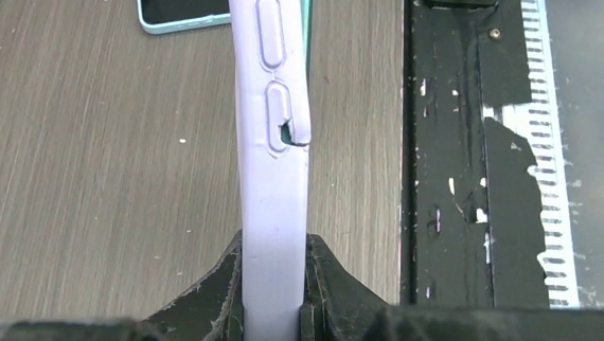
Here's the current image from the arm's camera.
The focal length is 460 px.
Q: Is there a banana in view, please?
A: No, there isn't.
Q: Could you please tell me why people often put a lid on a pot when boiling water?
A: A lid traps heat, so the water boils faster and less energy is used.
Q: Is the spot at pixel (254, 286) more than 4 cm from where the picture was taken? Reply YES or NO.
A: YES.
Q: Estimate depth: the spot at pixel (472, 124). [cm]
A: About 40.9 cm.
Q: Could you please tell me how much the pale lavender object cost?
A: I'm sorry, but the price can't be determined from this photo.
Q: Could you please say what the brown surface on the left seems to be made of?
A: Wood, or a wood-look laminate.
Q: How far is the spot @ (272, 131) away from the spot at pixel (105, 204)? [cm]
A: Around 33.9 cm.
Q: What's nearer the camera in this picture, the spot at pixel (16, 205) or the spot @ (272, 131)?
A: Should be the spot @ (272, 131).
